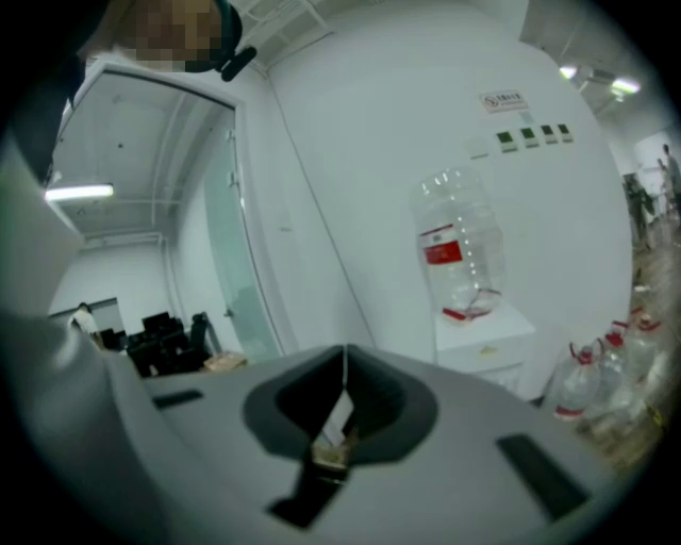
### camera to the point at (466, 326) longer than camera to the point at (360, 325)?
Nope.

### How much distance separates the camera from the point at (449, 276) in meters?
0.432 metres.

### Tell me how far into the scene the point at (230, 303) sits, measured from the camera. [meters]
1.084 metres.

### What depth would a depth sensor at the camera report for the point at (462, 164) in meters?
0.490 metres.

### What's the length of the vector from the point at (462, 164) to the point at (230, 303) in meters?
1.632 metres.

### Please give distance of the point at (466, 326) from the point at (316, 181). [meters]
0.901 metres.

